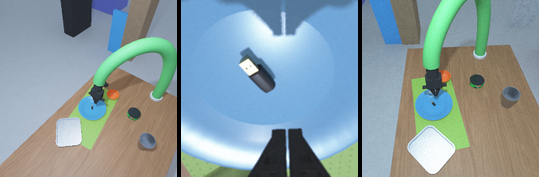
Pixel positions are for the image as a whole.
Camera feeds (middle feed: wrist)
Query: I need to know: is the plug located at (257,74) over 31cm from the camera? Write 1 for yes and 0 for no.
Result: 0
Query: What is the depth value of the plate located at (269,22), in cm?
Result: Looks like 15.3cm.
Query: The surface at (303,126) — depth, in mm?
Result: 214mm, roughly.
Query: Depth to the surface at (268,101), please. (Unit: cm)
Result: Roughly 19.9cm from the viewpoint.
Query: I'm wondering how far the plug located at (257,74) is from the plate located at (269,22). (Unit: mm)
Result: They're about 37mm apart.
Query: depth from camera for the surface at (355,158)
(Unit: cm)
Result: 25.9cm from the camera.
